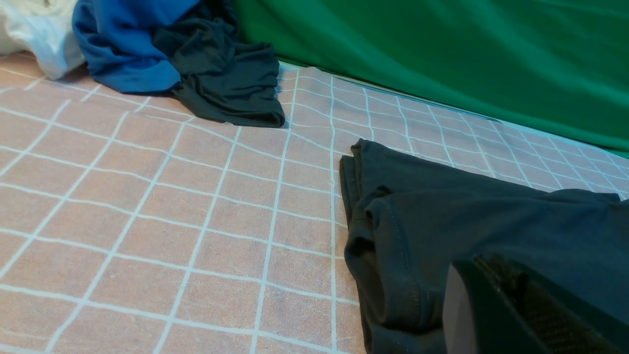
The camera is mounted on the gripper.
[INFO] distance camera to the point at (x=345, y=320) (inches): 11.3
[INFO] camera-to-point at (x=393, y=328) distance (inches): 11.0
[INFO] the point at (x=254, y=285) z-depth (inches): 11.3
[INFO] distance from camera to the point at (x=98, y=21) (inches): 16.2
[INFO] 3D distance between the point at (x=254, y=285) and the point at (x=471, y=135) (inches): 15.5
[INFO] estimated depth of the point at (x=471, y=135) (inches): 22.6
